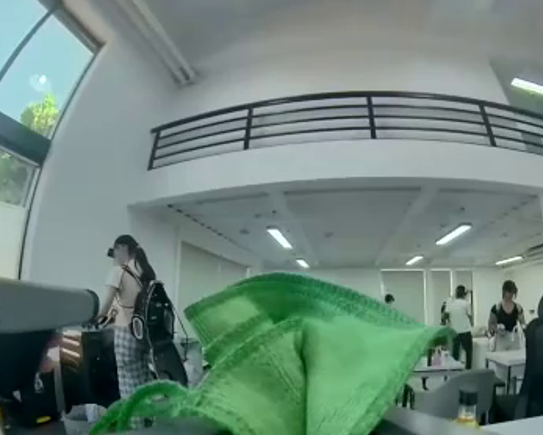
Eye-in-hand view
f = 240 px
Operator: what depth is the surface at (501, 166) at
Tell me briefly.
Robot: From the lens, the surface at (501, 166) is about 1.88 meters away.
Operator: Find the depth of the surface at (324, 97). Tell me briefly.
Robot: From where the picture was taken, the surface at (324, 97) is about 2.94 meters away.
Operator: What's the distance to the surface at (329, 179) from the camera position? Tell me briefly.
Robot: The surface at (329, 179) sits 2.38 meters from the camera.
